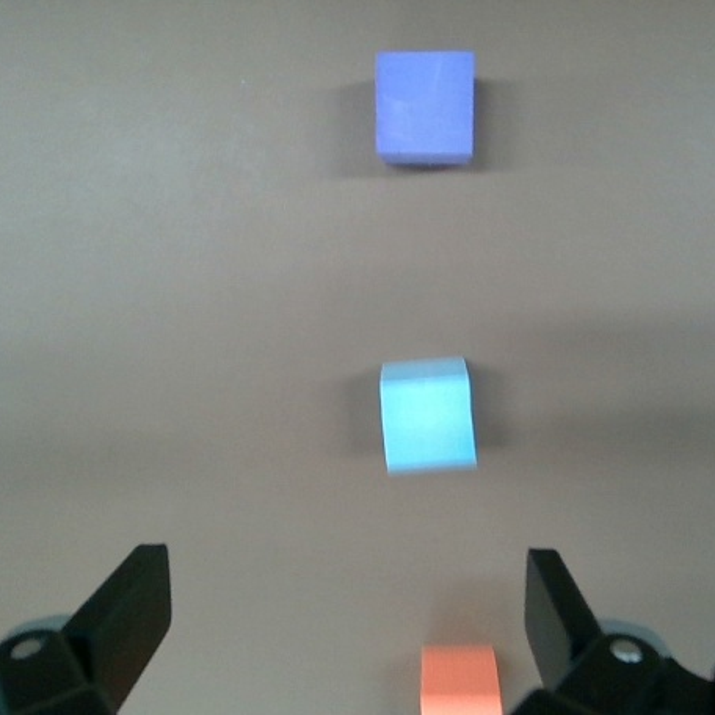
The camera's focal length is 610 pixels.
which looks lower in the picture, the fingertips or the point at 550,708 the point at 550,708
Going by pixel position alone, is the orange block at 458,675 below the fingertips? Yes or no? yes
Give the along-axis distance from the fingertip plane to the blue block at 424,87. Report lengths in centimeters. ~23.0 centimeters
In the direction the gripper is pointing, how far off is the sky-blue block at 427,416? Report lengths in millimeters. ~245 millimeters
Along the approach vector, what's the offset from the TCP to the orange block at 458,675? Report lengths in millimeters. ~288 millimeters
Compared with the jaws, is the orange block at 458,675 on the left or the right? right
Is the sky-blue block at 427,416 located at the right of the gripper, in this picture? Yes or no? yes
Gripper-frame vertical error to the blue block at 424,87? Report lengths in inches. 7.5 inches up
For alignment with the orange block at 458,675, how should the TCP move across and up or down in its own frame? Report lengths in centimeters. 6.4 centimeters right / 24.0 centimeters down
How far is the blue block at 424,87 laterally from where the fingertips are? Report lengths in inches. 1.2 inches right
